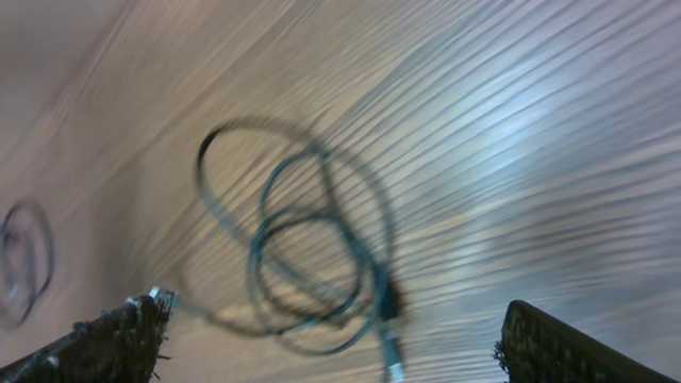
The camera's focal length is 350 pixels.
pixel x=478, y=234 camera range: 23.5 cm
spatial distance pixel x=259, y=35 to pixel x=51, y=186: 43.3 cm
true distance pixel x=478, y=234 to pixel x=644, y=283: 9.1 cm
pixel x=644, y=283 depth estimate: 19.5 cm
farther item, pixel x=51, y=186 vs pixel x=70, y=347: pixel x=51, y=186
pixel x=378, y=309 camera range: 27.3 cm
